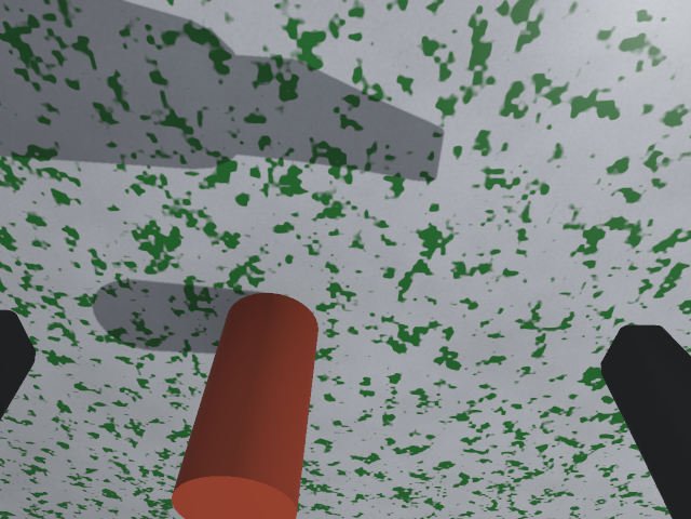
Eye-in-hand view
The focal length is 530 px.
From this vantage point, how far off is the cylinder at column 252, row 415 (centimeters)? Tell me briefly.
That's 13.7 centimetres.

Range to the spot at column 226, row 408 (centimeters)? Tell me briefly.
Approximately 13.9 centimetres.

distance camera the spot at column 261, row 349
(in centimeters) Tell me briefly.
Looks like 15.4 centimetres.

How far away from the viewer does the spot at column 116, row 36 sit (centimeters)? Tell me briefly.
It's 12.3 centimetres away.

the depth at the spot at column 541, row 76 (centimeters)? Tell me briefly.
12.4 centimetres or so.

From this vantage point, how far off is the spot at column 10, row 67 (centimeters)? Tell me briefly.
I'd estimate 12.9 centimetres.

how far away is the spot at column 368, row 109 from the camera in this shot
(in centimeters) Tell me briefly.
Roughly 13.1 centimetres.

